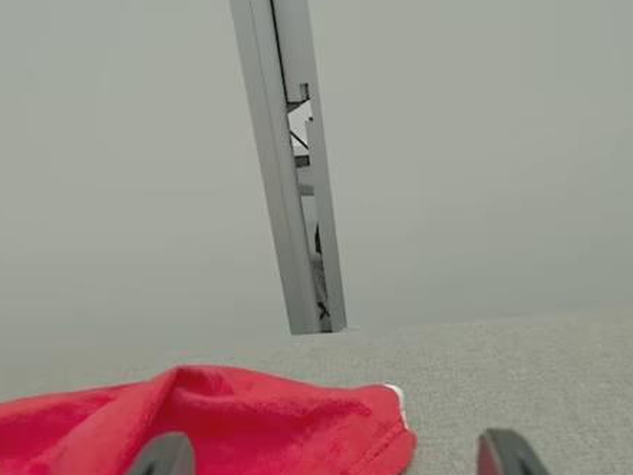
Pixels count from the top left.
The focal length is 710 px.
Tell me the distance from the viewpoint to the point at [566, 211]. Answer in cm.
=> 71.0
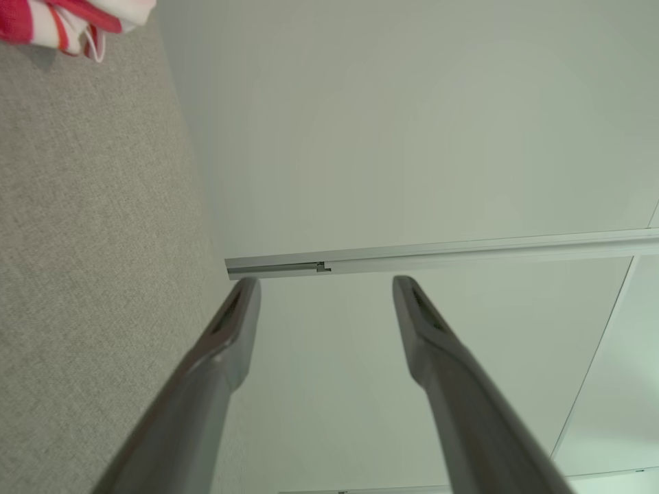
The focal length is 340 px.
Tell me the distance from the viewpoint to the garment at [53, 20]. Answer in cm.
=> 11.5
